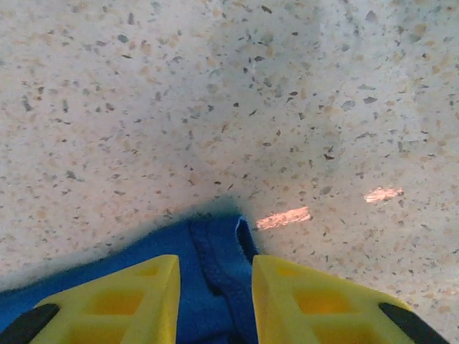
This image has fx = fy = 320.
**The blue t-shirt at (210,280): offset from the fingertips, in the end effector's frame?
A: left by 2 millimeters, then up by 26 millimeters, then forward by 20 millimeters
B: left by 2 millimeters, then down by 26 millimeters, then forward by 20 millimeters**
B: left by 2 millimeters, then down by 26 millimeters, then forward by 20 millimeters

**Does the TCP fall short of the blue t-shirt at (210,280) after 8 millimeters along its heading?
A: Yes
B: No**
A: Yes

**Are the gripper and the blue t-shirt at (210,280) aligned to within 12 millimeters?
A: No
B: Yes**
A: No

